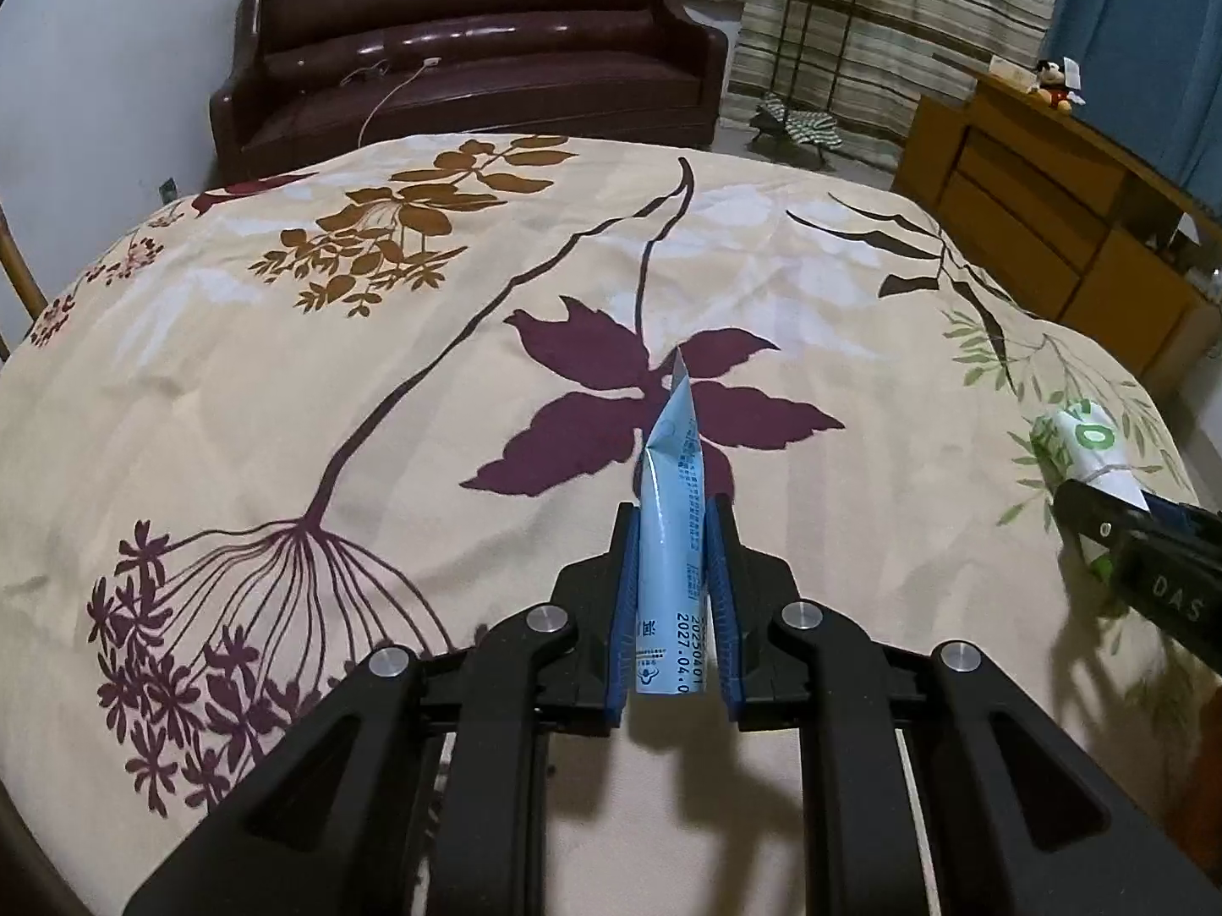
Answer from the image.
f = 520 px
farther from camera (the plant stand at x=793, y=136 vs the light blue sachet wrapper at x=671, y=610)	the plant stand
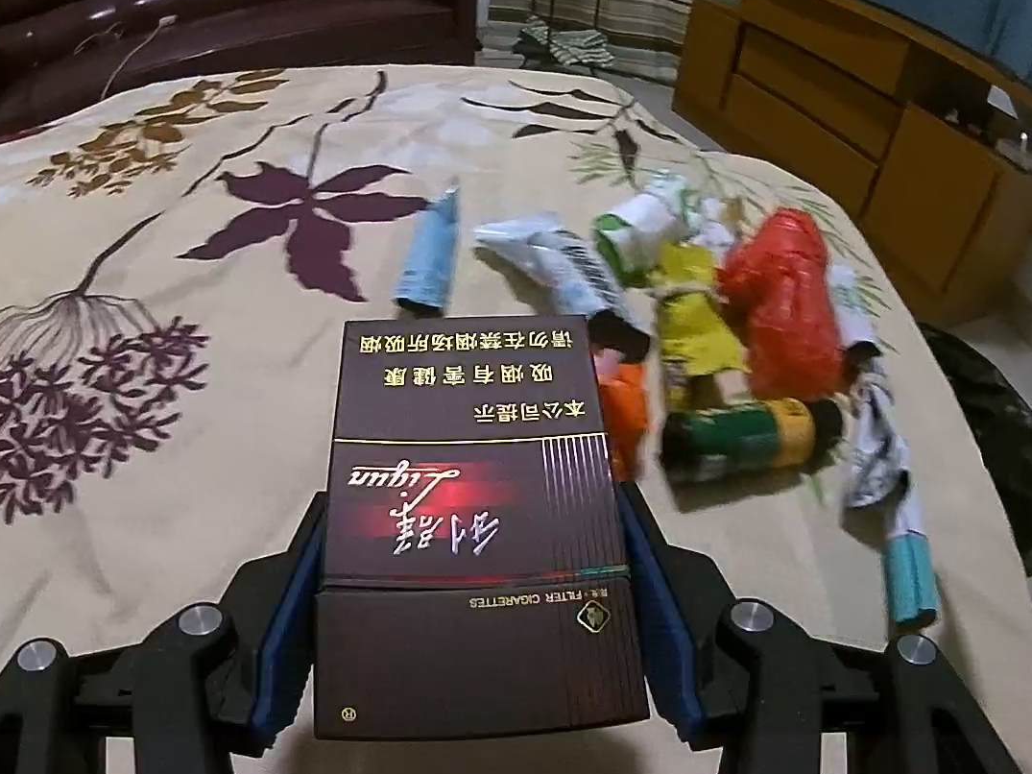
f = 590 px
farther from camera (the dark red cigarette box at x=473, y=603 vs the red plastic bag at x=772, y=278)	the red plastic bag
